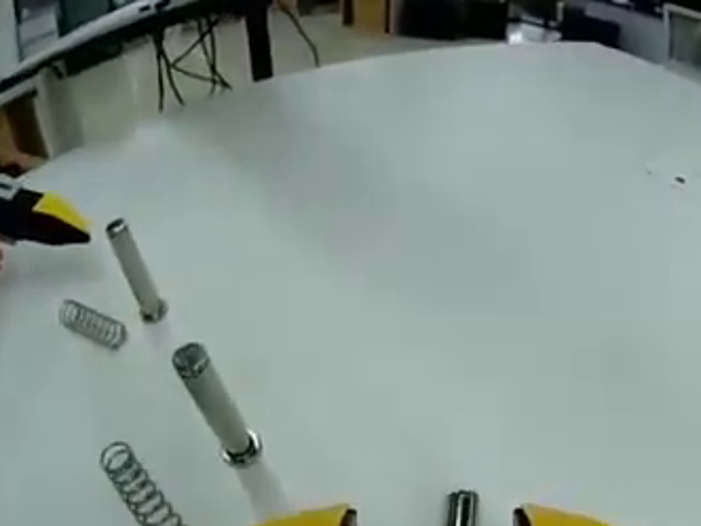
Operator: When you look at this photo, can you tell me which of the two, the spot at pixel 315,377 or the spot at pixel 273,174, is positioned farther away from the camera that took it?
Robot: Between the spot at pixel 315,377 and the spot at pixel 273,174, the greater distance from the camera belongs to the spot at pixel 273,174.
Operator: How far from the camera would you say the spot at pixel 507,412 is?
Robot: Along the camera's viewing axis, the spot at pixel 507,412 is 163mm out.
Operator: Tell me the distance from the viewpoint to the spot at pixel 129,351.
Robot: Looking through the camera, the spot at pixel 129,351 is about 211mm away.
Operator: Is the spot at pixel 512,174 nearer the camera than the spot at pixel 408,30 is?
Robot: Yes
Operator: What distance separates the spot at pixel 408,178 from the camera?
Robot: The distance between the lens and the spot at pixel 408,178 is 328mm.
